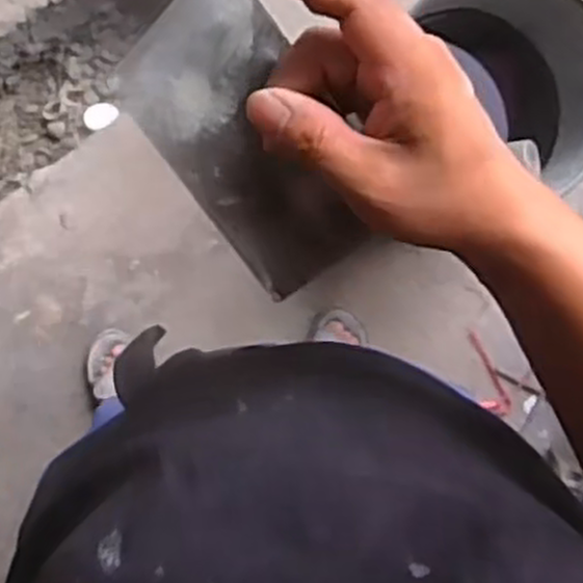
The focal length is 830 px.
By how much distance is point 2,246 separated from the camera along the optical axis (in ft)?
4.31

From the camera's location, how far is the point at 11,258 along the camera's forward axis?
1312mm

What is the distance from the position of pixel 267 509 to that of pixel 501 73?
107.9 cm

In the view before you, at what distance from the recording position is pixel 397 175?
0.32 metres

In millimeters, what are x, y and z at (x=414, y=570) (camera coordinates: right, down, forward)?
(41, 94, 286)

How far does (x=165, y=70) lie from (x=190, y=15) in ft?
0.08

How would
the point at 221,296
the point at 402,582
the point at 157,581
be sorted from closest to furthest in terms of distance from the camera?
the point at 402,582 < the point at 157,581 < the point at 221,296

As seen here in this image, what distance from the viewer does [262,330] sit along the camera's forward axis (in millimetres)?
1421

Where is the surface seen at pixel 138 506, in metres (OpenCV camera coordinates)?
(-0.065, 0.091, 0.347)

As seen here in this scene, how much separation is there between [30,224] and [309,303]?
1.567 ft

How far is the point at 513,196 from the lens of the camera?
0.34 m

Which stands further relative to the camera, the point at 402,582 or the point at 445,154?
the point at 445,154

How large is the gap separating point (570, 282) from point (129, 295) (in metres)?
1.09

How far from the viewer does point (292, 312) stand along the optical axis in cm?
141.0

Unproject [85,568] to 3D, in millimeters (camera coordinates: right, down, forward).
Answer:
(-84, 113, 332)

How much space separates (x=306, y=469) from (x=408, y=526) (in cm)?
4.7

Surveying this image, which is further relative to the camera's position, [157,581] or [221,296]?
[221,296]

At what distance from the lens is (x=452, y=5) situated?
1.15m

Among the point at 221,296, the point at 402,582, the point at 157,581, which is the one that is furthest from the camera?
the point at 221,296

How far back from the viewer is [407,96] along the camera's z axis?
1.023 ft

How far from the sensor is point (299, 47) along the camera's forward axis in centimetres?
33.5

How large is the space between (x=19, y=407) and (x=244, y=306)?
0.41m
